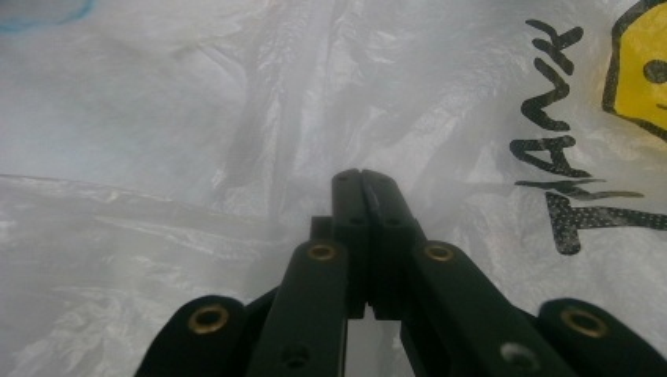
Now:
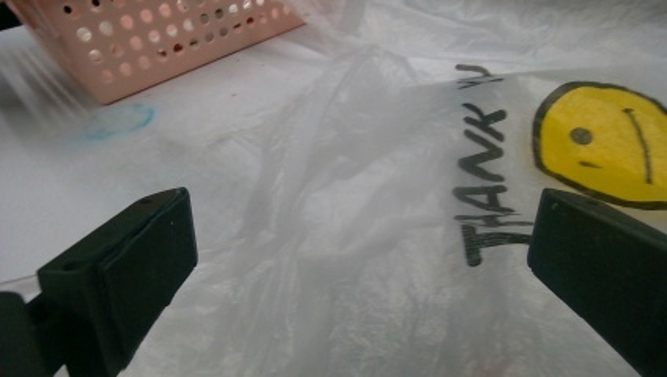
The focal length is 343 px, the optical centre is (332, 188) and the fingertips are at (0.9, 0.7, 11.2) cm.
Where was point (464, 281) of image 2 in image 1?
[555, 276]
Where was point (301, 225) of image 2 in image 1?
[316, 183]
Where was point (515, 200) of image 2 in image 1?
[586, 158]
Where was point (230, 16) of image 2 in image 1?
out of view
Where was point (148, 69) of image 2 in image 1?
out of view
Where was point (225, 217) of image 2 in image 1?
[205, 155]
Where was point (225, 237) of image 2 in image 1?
[206, 186]
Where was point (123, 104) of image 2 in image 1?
out of view
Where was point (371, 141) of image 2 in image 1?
[404, 77]
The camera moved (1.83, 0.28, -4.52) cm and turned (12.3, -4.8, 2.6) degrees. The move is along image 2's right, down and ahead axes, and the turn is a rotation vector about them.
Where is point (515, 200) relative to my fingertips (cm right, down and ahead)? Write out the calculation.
In image 1: (586, 158)
Lens distortion: small
Without the rotation = (586, 158) rotated by (-12.3, 4.8, -2.6) degrees = (634, 219)
Disparity in x = 634 - 515 = 119 px
Pixels from centre = 634 - 332 = 302 px
Depth = (focal length * move right - pixels from centre * move ahead) / disparity = (343 * 1.83 - 302 * (-4.52)) / 119 = (627.69 - (-1365.04)) / 119 = 1992.73 / 119 = 16.7 cm
Right of the camera = (x - centre x) * depth / focal length = (515 - 332) * 16.7 / 343 = 8.9 cm
Down from the camera = (y - centre y) * depth / focal length = (200 - 188) * 16.7 / 343 = 0.6 cm
Offset = (right, down, depth) - fingertips = (8.9, 0.6, 16.7) - (0.9, 0.7, 11.2) = (8.0, -0.1, 5.5) cm
Would the fingertips close on that exact spot? no
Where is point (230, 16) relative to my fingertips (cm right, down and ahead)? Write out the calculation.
In image 1: out of view, so can't triangulate
Depth by eye ≈ 30.1 cm
Right of the camera ≈ -9.1 cm
Down from the camera ≈ -15.2 cm
Offset = (right, down, depth) - fingertips = (-9.1, -15.2, 30.1) - (0.9, 0.7, 11.2) = (-10.0, -15.9, 18.9) cm
Would the fingertips close on that exact spot? no
